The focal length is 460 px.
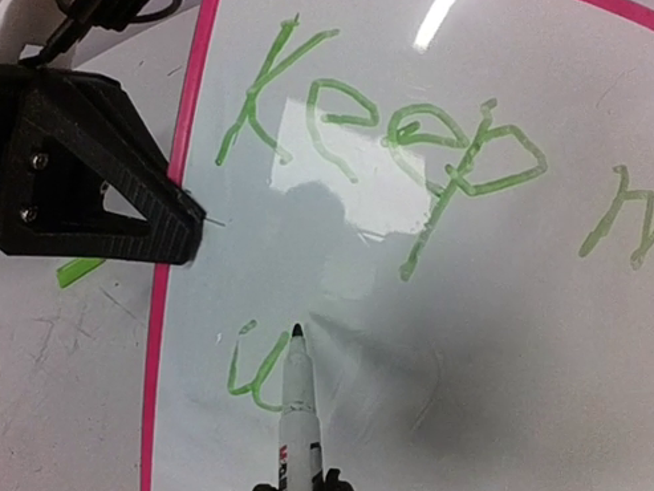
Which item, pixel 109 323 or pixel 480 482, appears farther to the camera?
pixel 109 323

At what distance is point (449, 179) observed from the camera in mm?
123

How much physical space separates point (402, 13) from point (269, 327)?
4.17 inches

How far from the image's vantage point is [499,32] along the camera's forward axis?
0.110 metres

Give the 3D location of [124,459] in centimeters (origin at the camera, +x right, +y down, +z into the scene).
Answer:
(-12.7, 13.4, 24.6)

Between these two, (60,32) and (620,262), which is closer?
(620,262)

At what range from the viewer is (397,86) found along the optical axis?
0.121m

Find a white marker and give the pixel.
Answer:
[300, 425]

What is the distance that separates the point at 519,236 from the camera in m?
0.121

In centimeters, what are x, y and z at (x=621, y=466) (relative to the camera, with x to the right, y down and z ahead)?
(10.5, 7.5, 12.4)

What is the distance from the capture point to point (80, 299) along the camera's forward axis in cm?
31.8

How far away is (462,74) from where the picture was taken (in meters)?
0.116

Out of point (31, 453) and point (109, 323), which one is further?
point (109, 323)

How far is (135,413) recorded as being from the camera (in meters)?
0.266

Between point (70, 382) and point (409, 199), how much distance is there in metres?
0.273

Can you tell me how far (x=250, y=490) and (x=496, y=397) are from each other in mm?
109

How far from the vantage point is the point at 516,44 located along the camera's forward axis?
0.359 feet

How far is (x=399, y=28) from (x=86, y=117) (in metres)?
0.104
